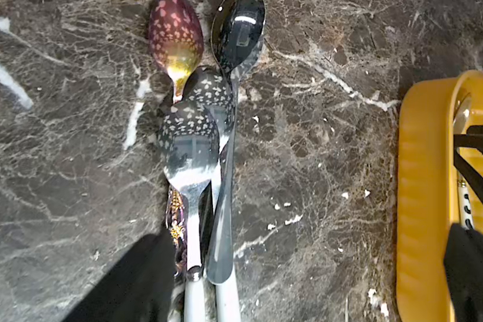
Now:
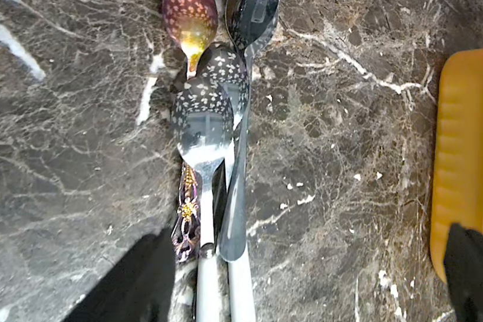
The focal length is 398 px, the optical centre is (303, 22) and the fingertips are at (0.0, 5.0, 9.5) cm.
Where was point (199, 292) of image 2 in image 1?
[186, 316]
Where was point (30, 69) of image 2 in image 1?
[18, 97]
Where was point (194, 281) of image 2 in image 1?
[181, 305]
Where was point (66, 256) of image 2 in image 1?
[53, 283]
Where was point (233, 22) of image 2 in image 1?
[219, 45]
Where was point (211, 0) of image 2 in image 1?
[197, 25]
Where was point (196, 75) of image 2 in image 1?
[183, 99]
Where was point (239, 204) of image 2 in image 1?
[226, 226]
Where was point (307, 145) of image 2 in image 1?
[294, 165]
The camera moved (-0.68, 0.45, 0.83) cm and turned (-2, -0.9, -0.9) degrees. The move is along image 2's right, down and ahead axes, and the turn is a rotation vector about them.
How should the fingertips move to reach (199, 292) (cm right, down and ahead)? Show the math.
In image 1: (186, 316)
Lens distortion: small
Corrected for the turn = (186, 316) rotated by (2, 0.9, 0.9) degrees = (191, 292)
Shift in x = 191 − 199 = -8 px, too small to triangulate
Estimated depth ≈ 23.7 cm
Right of the camera ≈ -6.2 cm
Down from the camera ≈ 15.1 cm
Offset = (right, down, depth) − fingertips = (-6.2, 15.1, 23.7) − (0.0, 5.0, 9.5) = (-6.2, 10.1, 14.2) cm
Between the fingers? no
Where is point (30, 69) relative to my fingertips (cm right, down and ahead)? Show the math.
In image 1: (18, 97)
Lens distortion: small
Corrected for the turn = (18, 97) rotated by (2, 0.9, 0.9) degrees = (28, 78)
Shift in y = 78 − 69 = 9 px, too small to triangulate
Estimated depth ≈ 19.6 cm
Right of the camera = (x − centre x) × depth ÷ focal length = (30 − 303) × 19.6 ÷ 398 = -13.4 cm
Down from the camera = (y − centre y) × depth ÷ focal length = (69 − 22) × 19.6 ÷ 398 = 2.3 cm
Offset = (right, down, depth) − fingertips = (-13.4, 2.3, 19.6) − (0.0, 5.0, 9.5) = (-13.4, -2.7, 10.1) cm
Between the fingers? no
